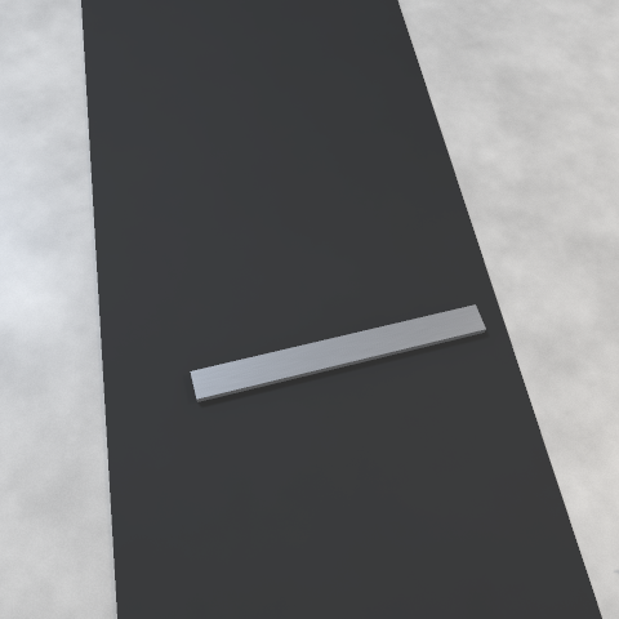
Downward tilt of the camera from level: 62°
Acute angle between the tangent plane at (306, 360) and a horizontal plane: 0°
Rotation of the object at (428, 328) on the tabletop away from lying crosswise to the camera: 16°
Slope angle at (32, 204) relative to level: 0°
